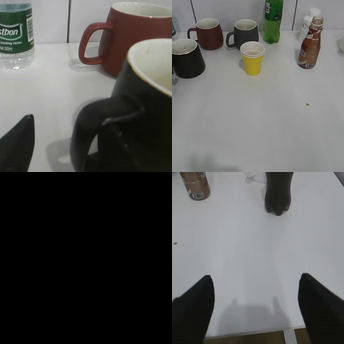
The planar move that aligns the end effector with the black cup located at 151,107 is 39 mm right and 31 mm up.
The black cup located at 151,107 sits 82 mm from the camera.
